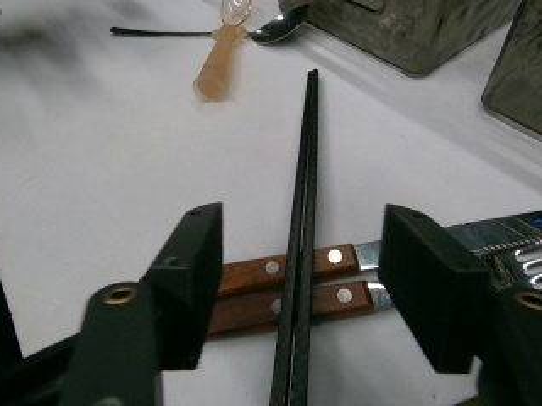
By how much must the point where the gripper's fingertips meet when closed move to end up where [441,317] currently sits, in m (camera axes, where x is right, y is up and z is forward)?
(0.027, -0.016, -0.039)

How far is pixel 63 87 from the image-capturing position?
0.940 feet

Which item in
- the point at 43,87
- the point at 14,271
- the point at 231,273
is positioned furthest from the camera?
the point at 43,87

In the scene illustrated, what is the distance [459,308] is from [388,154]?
140 millimetres

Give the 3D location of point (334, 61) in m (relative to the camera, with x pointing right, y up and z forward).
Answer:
(0.044, 0.099, 0.257)

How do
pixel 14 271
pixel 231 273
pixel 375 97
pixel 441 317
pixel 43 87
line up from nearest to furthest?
1. pixel 441 317
2. pixel 231 273
3. pixel 14 271
4. pixel 375 97
5. pixel 43 87

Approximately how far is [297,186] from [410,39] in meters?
0.119

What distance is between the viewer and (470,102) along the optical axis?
0.216 metres

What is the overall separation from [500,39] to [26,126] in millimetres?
336

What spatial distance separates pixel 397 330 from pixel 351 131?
11.5cm

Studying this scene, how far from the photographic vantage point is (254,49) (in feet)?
0.923

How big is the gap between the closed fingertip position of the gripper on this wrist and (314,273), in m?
0.050

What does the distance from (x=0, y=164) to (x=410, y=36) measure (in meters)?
0.273

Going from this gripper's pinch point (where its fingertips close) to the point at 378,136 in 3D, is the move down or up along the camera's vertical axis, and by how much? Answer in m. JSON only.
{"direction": "up", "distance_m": 0.044}

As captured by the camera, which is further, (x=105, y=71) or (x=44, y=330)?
(x=105, y=71)

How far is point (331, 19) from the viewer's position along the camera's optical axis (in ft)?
0.869

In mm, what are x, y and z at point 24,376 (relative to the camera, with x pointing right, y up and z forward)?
(-39, -27, 57)

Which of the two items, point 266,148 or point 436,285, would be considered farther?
point 266,148

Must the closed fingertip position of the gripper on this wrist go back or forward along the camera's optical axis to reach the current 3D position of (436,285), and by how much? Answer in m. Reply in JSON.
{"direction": "back", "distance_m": 0.037}

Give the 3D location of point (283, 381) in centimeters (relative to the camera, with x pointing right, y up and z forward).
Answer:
(0.4, -5.5, 11.3)

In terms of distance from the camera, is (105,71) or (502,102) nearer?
(502,102)

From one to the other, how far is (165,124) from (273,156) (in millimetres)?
82

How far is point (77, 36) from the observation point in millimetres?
337

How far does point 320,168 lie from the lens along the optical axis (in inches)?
7.88

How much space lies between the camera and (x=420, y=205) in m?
0.178

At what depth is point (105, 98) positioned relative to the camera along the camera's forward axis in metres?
0.269

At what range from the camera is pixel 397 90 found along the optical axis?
0.230 meters
